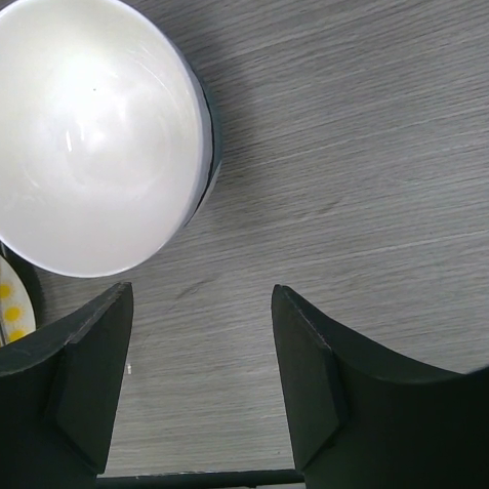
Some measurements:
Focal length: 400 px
Is the bowl near column 81, row 122 to your left, gripper-wise? Reply YES or NO.
Answer:
YES
0.25 m forward along the gripper axis — would that still leave it short of the bowl near column 81, row 122? Reply YES or NO.
Answer:
NO
